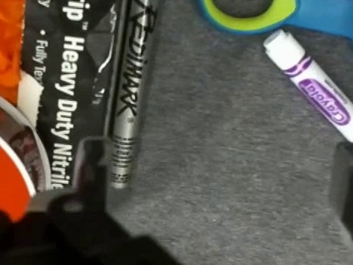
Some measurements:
### hey which is further back, the silver marker at (139,41) or the dark grey table at (248,229)
the dark grey table

### From this vantage point, how far off is the purple marker at (325,98)?
0.301 metres

### Of the spot at pixel (209,75) and the spot at pixel (290,254), which has the smaller depth?
the spot at pixel (209,75)

### what depth is the spot at pixel (20,155) at
0.232 metres

### Which is at a greater distance from the camera, the spot at pixel (5,178) or the spot at pixel (234,263)?
the spot at pixel (234,263)

